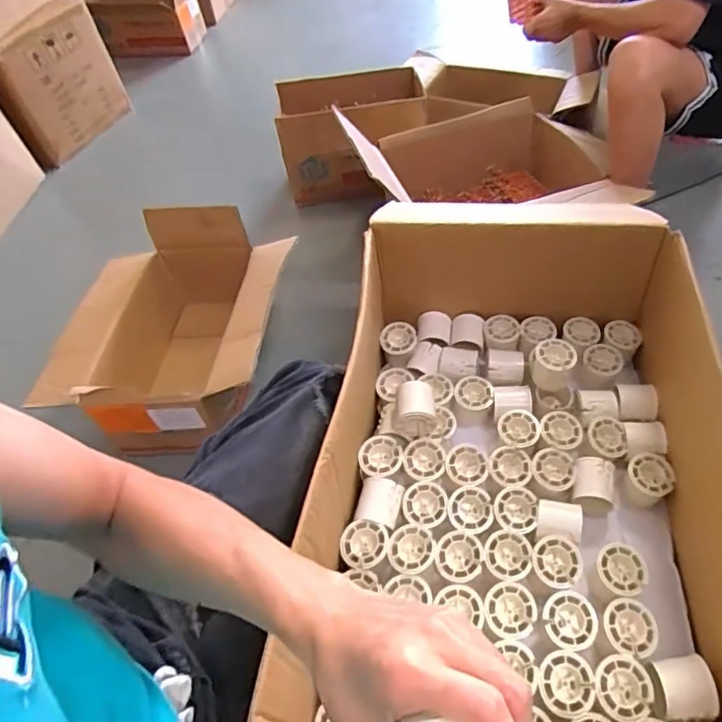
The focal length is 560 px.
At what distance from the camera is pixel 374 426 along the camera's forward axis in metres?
0.791

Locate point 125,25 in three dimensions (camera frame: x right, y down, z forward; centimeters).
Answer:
(-89.3, -130.3, 217.0)

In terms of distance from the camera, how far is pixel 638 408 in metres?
0.728

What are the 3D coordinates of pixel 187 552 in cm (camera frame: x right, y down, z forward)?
(-10.7, 12.0, 39.4)

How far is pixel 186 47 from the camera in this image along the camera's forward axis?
7.204ft

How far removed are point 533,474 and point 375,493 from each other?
7.79 inches

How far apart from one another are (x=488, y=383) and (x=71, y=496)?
524mm

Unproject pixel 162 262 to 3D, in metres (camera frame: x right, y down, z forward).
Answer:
(-0.414, -0.220, 1.250)

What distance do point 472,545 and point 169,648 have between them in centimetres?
31.3

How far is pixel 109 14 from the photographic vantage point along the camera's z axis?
206.8 cm

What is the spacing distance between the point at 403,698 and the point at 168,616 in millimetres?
379

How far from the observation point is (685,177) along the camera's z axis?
130.6cm

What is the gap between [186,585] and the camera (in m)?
0.399

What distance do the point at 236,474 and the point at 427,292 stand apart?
370mm

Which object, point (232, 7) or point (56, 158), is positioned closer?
point (56, 158)

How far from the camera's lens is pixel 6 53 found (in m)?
1.570

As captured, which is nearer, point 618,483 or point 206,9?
point 618,483

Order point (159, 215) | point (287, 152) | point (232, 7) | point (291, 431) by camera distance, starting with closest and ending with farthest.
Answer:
point (291, 431)
point (159, 215)
point (287, 152)
point (232, 7)

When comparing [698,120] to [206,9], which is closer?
[698,120]

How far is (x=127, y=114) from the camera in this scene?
6.531 ft

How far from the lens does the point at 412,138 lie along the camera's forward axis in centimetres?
131.9

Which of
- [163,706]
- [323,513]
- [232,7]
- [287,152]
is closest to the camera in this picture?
[163,706]

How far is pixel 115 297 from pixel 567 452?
895 mm
